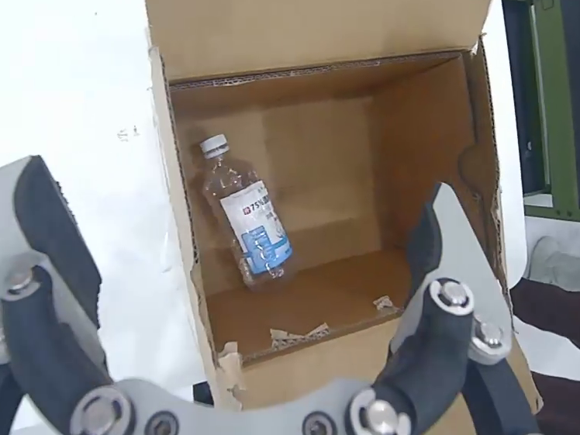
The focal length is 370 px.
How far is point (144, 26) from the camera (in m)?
0.43
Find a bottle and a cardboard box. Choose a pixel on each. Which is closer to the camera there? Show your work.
Bottle: pixel (239, 200), depth ≈ 39.4 cm
Cardboard box: pixel (315, 29), depth ≈ 29.0 cm
Compare the depths: 29.0 < 39.4
Closer to the camera: cardboard box
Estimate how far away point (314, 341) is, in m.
0.31
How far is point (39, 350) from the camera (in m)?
0.07
